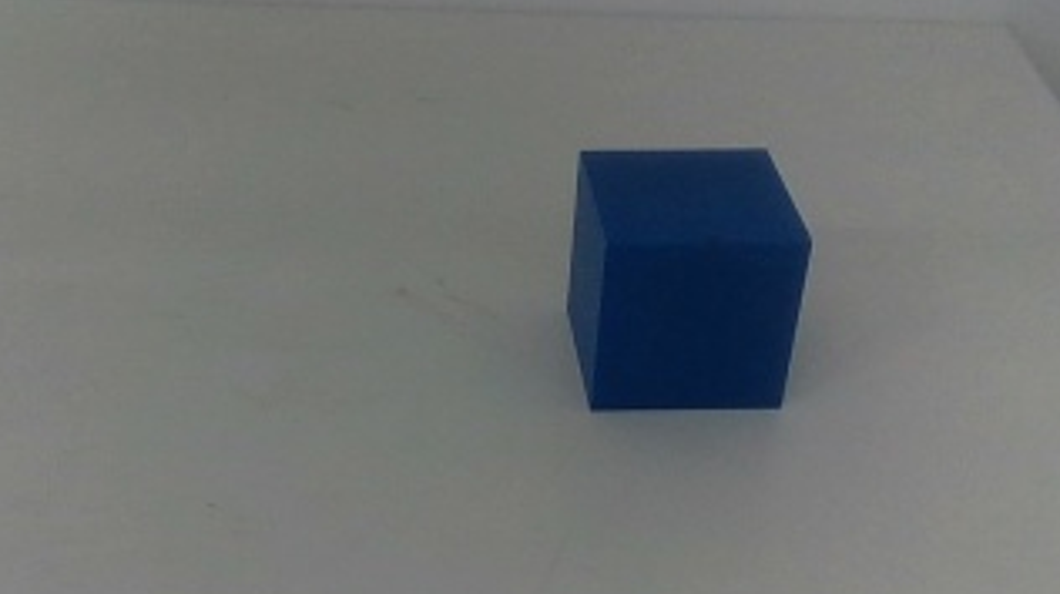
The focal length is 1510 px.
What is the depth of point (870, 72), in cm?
58.1
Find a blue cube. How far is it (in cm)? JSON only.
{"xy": [689, 276], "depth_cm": 37.6}
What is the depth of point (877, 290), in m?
0.451
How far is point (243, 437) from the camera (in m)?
0.387
